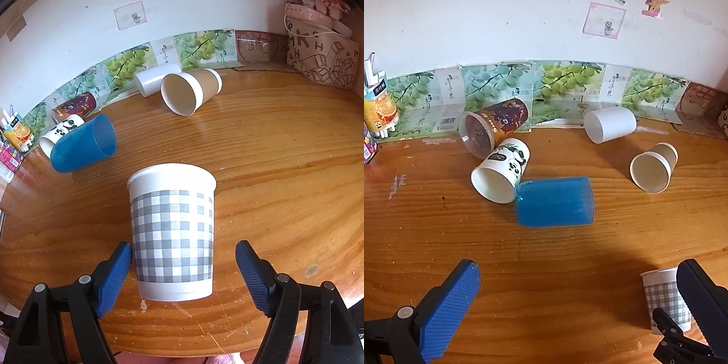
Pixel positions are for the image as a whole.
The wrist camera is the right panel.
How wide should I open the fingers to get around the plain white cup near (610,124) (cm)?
6.1 centimeters.
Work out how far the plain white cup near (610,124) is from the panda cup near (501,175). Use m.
0.216 meters.
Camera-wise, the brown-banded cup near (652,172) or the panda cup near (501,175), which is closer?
The panda cup.
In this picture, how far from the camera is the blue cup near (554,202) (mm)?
300 millimeters.
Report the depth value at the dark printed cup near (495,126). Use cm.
34.8 centimeters.
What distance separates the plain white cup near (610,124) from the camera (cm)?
41.2 centimeters.
